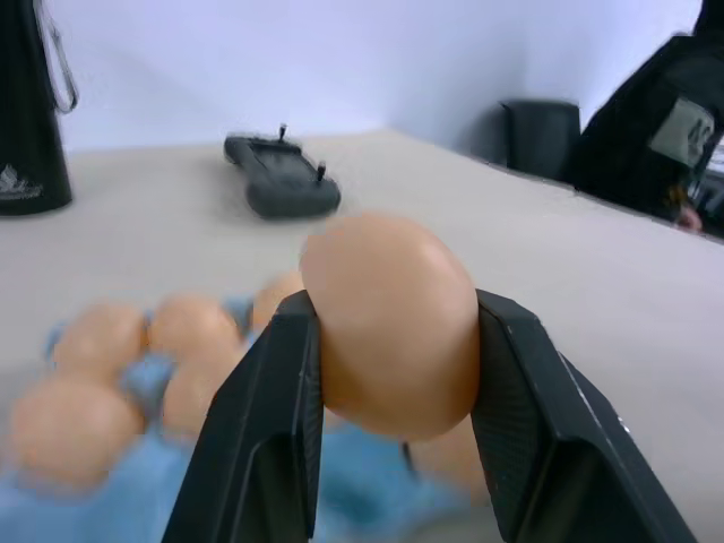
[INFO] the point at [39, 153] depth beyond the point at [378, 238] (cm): 29.4
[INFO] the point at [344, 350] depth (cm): 8.3
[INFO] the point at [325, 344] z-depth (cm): 8.5
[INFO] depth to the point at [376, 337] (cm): 8.1
